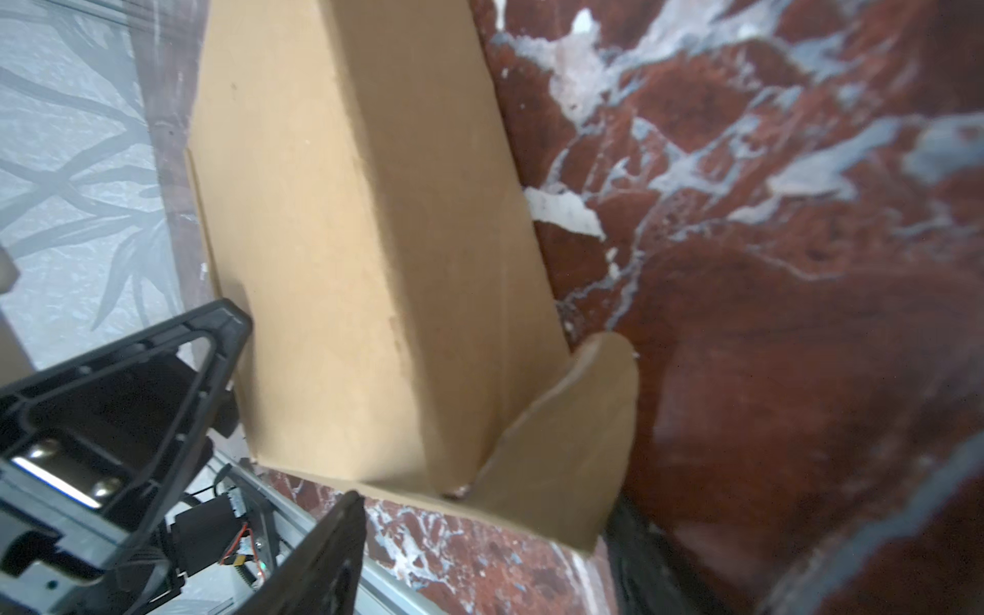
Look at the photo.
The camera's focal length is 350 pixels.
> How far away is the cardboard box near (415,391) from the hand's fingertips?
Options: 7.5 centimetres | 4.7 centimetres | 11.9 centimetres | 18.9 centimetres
4.7 centimetres
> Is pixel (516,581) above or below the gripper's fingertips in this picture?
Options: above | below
below
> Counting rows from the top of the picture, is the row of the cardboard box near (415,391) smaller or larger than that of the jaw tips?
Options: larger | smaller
smaller
